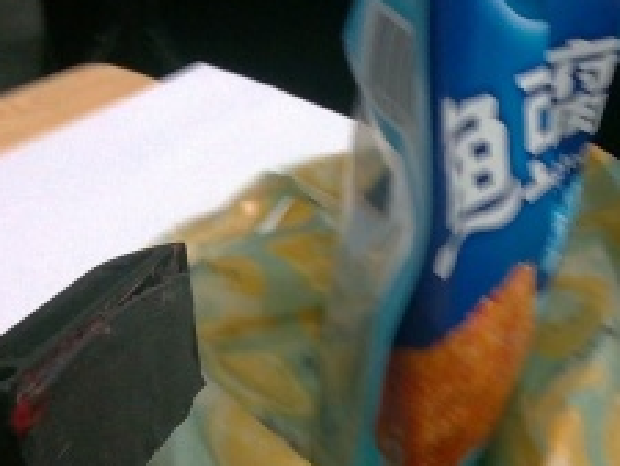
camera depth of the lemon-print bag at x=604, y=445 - 18 cm.
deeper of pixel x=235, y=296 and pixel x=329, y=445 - Pixel x=235, y=296.
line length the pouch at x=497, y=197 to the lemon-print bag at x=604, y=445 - 10 cm.
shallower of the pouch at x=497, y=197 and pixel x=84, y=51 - The pouch at x=497, y=197.
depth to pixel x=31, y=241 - 32 cm.
